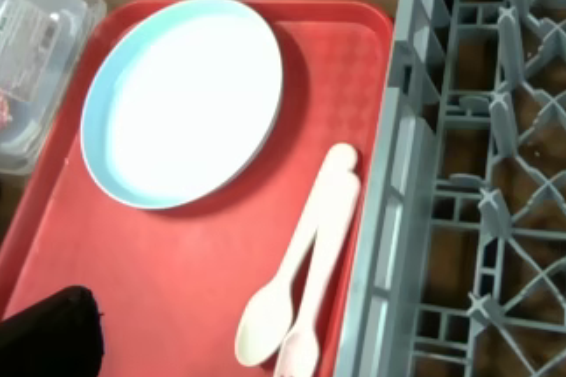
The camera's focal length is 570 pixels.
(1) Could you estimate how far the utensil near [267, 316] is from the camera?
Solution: Roughly 36.6 centimeters.
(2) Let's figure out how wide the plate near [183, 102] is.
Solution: Roughly 18.3 centimeters.
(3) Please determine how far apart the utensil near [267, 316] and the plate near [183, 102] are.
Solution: Roughly 19.3 centimeters.
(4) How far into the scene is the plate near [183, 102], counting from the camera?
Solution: Roughly 46.8 centimeters.
